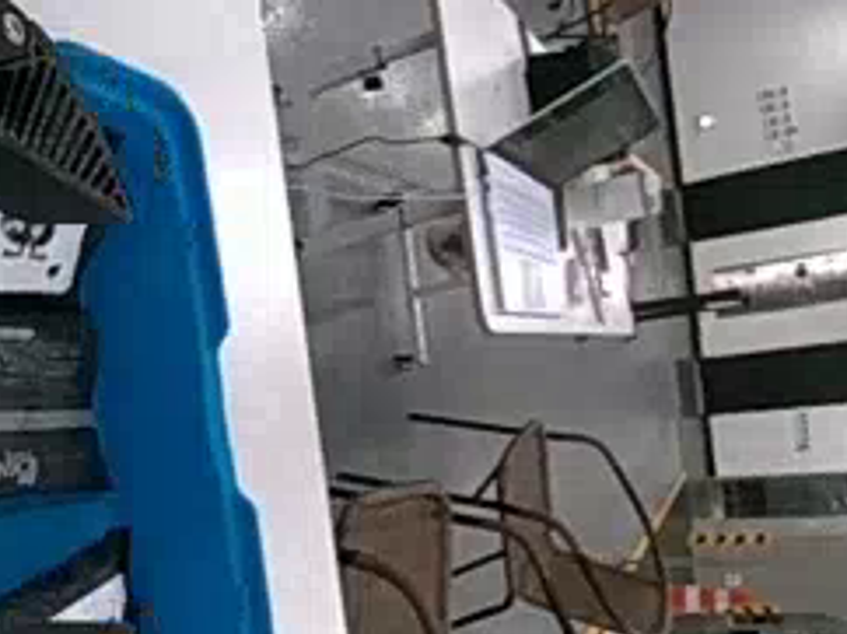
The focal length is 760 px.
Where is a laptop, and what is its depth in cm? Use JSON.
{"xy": [600, 117], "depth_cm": 117.9}
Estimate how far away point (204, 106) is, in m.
0.50
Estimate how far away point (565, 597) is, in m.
1.88
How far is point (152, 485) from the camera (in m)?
0.38
